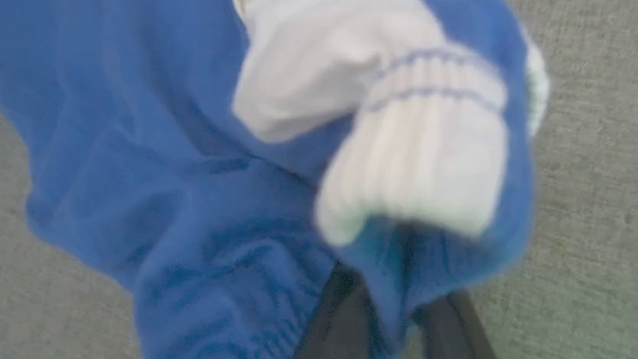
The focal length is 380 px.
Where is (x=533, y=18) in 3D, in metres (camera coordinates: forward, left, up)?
(0.094, -0.058, 0.044)

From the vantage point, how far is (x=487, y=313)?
87 mm

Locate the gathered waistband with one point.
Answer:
[418, 157]

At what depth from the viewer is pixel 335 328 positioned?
66 mm

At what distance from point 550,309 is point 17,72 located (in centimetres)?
19.6

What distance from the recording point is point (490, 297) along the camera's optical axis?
0.087 meters

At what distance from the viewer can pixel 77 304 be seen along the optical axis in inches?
5.48

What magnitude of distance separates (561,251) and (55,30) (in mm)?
181

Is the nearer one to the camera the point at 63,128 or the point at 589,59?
the point at 589,59

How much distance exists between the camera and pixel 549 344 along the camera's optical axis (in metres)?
0.080

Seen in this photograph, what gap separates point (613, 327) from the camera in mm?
75

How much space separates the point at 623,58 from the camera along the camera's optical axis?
0.275 ft

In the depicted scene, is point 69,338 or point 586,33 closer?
point 586,33

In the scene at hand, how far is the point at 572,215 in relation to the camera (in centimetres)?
8.3

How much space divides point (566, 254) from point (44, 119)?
172mm

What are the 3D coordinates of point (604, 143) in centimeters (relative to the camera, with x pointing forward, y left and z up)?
(8.2, -6.9, 0.9)

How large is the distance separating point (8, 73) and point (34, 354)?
0.342ft

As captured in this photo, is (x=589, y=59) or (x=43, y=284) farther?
(x=43, y=284)
